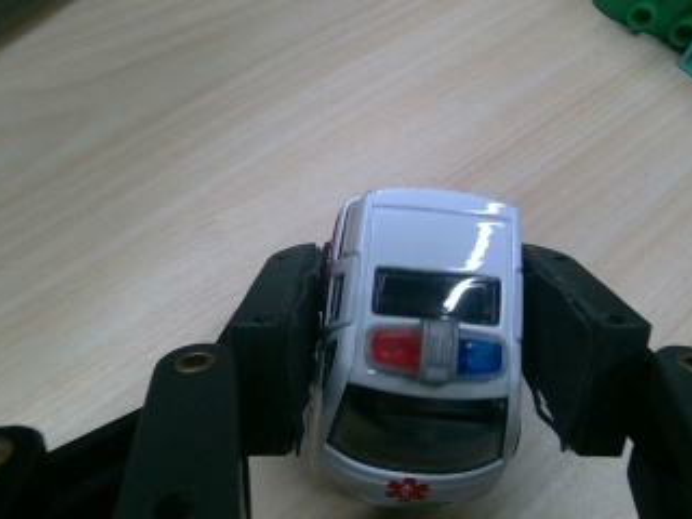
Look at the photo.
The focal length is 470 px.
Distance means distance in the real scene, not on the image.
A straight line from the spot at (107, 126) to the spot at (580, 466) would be 16.4 cm long.
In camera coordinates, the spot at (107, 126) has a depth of 15.2 cm.
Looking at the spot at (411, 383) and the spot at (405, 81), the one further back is the spot at (405, 81).
